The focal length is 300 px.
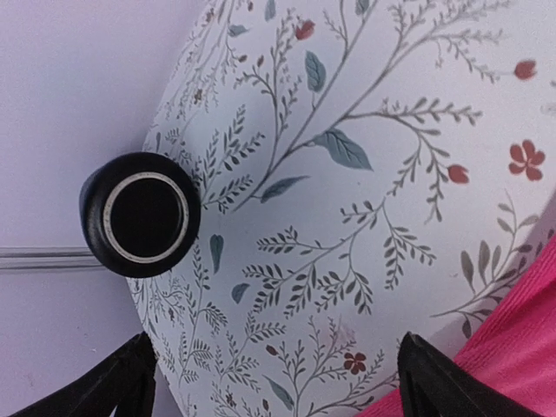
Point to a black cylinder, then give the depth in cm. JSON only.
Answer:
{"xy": [143, 213], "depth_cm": 20.2}

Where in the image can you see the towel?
[521,339]

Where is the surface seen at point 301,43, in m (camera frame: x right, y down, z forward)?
(0.017, -0.104, 0.171)

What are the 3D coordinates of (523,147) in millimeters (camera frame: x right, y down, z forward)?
(99, -23, 88)

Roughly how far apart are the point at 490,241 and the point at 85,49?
14.86 inches

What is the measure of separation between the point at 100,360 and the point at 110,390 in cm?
38.2

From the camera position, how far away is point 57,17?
204 millimetres

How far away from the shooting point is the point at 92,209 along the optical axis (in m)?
0.18

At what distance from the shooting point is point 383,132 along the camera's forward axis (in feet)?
0.44

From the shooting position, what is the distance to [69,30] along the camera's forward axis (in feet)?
0.73

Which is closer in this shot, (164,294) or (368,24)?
(368,24)

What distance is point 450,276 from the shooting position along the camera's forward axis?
11.0cm

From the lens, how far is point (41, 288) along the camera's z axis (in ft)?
1.16

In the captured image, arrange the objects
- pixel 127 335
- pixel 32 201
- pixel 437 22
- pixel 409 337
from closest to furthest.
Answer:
1. pixel 409 337
2. pixel 437 22
3. pixel 32 201
4. pixel 127 335

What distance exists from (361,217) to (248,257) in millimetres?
90

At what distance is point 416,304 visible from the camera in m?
0.12

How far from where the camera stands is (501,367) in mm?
67

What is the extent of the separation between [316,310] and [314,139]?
97 mm

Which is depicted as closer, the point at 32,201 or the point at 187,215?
the point at 187,215
